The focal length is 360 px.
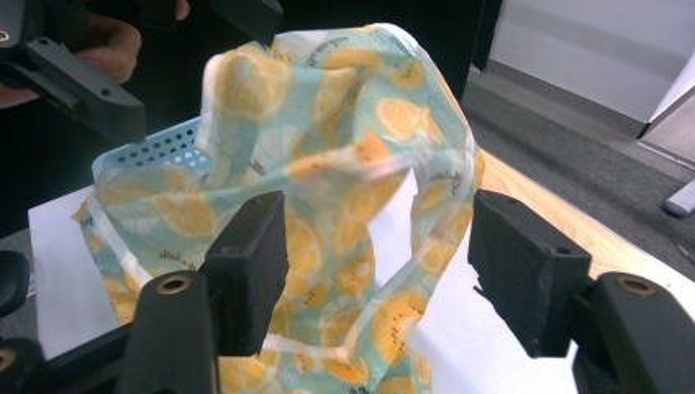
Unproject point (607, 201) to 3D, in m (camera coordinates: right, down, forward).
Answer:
(0.914, 0.016, 1.240)

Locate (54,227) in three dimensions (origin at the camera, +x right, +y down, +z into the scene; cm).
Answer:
(-39.3, 4.2, 47.6)

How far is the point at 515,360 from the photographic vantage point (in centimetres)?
32.0

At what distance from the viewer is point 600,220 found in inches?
46.88

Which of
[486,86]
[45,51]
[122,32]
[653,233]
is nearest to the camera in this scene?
[45,51]

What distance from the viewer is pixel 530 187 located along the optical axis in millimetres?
486

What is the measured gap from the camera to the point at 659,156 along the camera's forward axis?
1.356m

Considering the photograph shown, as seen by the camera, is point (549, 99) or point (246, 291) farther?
point (549, 99)

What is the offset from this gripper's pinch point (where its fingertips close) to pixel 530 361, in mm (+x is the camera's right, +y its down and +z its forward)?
(156, 142, 206)

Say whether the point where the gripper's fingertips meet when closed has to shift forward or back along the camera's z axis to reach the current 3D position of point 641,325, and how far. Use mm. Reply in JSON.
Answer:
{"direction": "back", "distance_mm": 57}

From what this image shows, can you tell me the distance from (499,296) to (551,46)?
5.867ft

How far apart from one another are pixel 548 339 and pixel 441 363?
11.15 inches

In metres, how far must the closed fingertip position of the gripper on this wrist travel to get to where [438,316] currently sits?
0.278

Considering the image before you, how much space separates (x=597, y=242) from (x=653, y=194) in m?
1.129

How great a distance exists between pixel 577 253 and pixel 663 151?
1.739 m

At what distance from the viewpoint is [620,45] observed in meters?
1.310

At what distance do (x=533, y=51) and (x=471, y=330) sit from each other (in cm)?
164.4

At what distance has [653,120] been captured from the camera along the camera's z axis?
1356mm

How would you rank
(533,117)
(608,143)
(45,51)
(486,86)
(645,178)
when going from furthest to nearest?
(486,86)
(533,117)
(608,143)
(645,178)
(45,51)

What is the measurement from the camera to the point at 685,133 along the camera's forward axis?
4.566 ft

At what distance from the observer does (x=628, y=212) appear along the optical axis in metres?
1.202

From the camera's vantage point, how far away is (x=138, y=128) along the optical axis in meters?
0.130

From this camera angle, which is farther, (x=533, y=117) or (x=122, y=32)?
(x=533, y=117)

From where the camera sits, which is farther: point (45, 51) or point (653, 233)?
point (653, 233)

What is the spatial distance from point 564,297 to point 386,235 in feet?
1.179

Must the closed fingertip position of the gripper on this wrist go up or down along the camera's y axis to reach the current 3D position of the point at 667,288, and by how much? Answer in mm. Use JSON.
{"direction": "down", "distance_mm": 91}

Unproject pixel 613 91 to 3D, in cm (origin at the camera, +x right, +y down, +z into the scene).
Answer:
(105.8, -41.7, 139.9)
